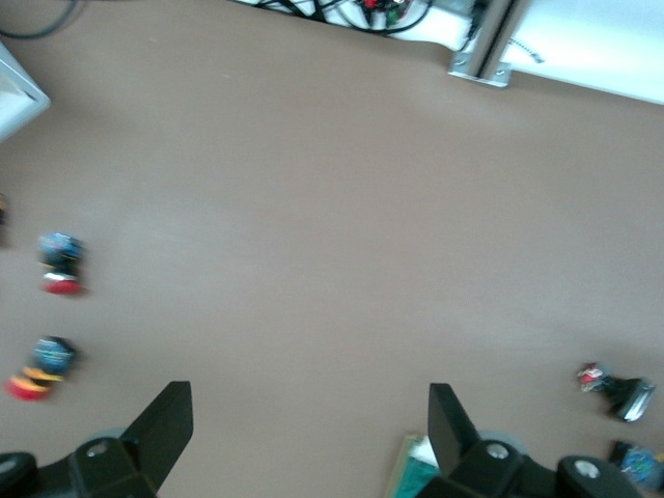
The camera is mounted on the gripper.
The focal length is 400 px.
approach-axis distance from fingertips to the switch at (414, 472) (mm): 259
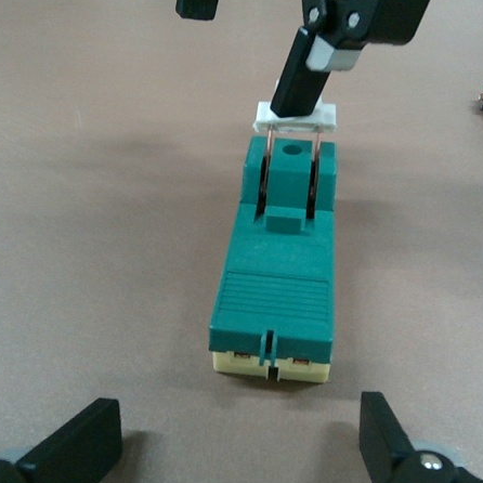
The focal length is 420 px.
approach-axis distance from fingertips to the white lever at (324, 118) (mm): 58
